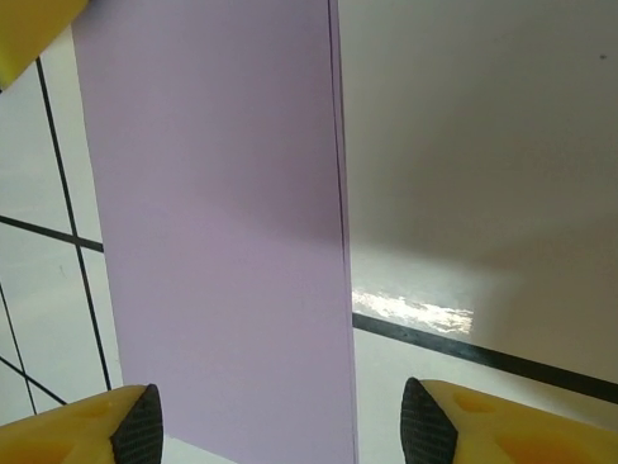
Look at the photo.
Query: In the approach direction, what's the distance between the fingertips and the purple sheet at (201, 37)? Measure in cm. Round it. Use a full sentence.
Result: Counting only the direction the gripper points, the purple sheet at (201, 37) is ahead of the jaw tips by 6 cm.
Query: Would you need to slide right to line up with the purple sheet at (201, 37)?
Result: no
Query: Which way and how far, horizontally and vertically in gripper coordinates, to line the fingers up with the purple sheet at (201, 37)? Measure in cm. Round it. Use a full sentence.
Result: To line the gripper up with the purple sheet at (201, 37) in its own frame, it should move 2 cm to the left and 6 cm up.
